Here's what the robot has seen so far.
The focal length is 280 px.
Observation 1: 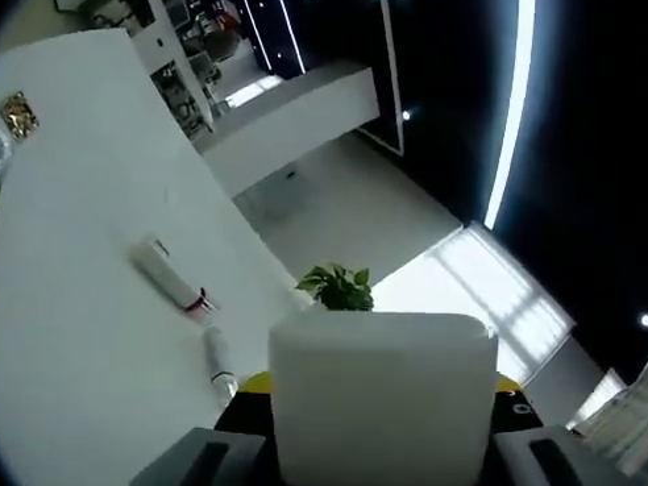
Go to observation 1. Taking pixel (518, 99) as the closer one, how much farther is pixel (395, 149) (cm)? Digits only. 216
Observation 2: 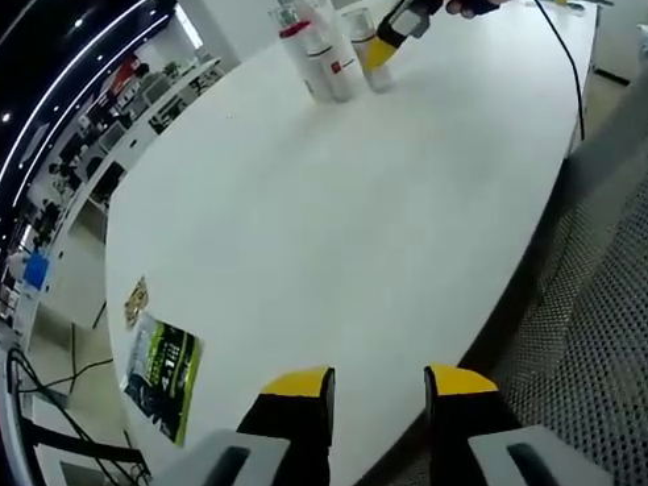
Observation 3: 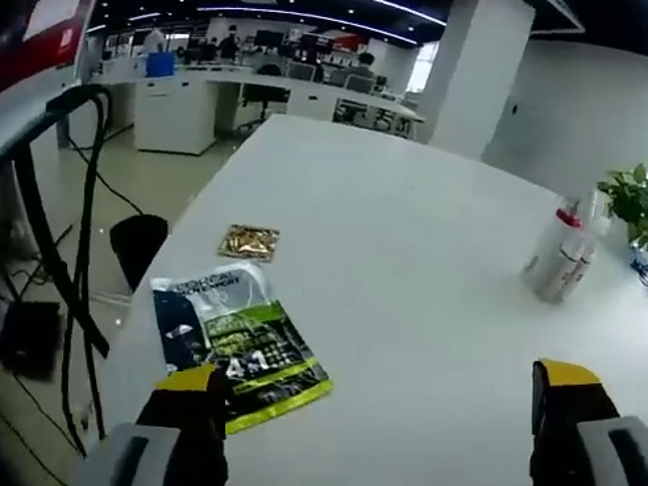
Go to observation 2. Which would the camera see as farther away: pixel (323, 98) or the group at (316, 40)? pixel (323, 98)
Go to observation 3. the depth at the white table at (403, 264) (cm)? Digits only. 34
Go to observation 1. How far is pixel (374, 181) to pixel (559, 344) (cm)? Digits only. 290
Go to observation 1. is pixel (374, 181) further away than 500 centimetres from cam no
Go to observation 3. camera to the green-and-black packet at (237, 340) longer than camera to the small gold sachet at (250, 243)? no
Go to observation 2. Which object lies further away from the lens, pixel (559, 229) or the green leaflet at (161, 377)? green leaflet at (161, 377)
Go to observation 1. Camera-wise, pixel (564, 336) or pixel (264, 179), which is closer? pixel (564, 336)
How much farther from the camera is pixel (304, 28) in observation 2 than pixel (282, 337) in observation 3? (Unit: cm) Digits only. 6
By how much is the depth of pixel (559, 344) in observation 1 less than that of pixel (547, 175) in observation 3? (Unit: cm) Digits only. 38
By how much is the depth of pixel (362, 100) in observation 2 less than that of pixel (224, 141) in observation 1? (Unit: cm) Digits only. 223
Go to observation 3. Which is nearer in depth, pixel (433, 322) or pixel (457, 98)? pixel (433, 322)
